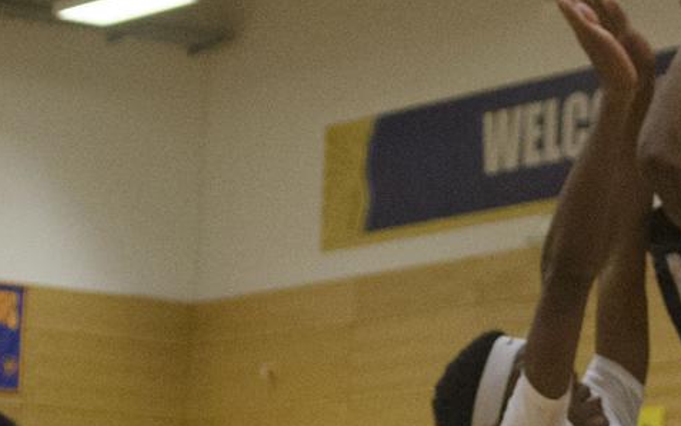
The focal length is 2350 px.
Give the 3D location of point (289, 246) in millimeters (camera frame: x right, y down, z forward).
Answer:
(-434, 284, 19967)

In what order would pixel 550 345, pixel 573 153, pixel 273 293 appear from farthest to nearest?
pixel 273 293 → pixel 573 153 → pixel 550 345

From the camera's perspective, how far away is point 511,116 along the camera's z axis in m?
17.7

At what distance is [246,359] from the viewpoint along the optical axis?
66.5ft

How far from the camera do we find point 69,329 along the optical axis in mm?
20053

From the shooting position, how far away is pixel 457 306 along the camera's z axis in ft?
59.1

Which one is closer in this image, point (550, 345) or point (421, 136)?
point (550, 345)

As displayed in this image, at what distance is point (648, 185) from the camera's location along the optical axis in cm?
451

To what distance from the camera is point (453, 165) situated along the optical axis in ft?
59.6

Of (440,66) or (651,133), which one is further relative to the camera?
(440,66)

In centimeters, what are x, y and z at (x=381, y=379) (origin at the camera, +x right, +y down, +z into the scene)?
(33, 133, 1874)

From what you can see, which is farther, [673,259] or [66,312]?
[66,312]

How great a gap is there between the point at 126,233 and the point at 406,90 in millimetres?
3119

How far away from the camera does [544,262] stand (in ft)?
13.3

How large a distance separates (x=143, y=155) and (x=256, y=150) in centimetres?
102

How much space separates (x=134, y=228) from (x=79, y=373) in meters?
1.37

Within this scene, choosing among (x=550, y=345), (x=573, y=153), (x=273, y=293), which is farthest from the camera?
(x=273, y=293)

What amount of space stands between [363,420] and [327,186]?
6.58ft

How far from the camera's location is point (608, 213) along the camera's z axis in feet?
13.5

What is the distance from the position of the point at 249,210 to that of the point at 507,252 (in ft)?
11.3

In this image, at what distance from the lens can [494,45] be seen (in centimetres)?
1800

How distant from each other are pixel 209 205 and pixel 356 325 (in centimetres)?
248

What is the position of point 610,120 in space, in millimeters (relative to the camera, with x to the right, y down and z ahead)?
(455, -156, 3959)
